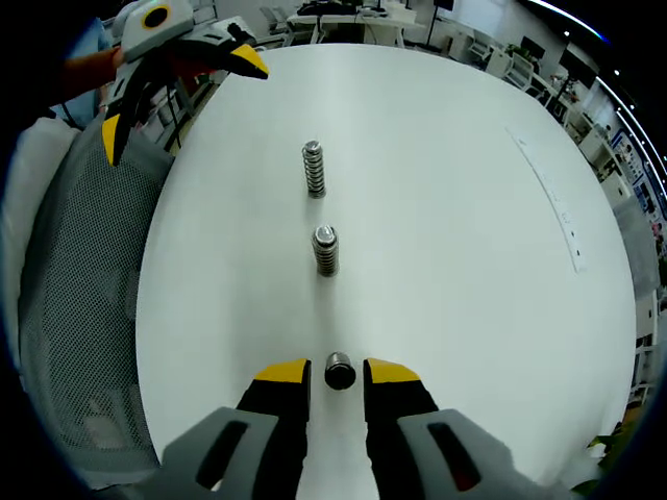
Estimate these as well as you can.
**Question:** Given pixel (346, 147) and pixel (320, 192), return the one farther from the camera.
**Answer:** pixel (346, 147)

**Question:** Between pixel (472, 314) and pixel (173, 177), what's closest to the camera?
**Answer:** pixel (472, 314)

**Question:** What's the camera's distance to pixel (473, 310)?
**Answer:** approx. 16 cm

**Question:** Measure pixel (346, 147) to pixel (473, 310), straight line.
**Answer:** approx. 21 cm

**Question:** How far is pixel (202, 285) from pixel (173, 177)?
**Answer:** approx. 17 cm

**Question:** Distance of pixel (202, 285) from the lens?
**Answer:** approx. 17 cm

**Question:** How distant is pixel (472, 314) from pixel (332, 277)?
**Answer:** approx. 13 cm

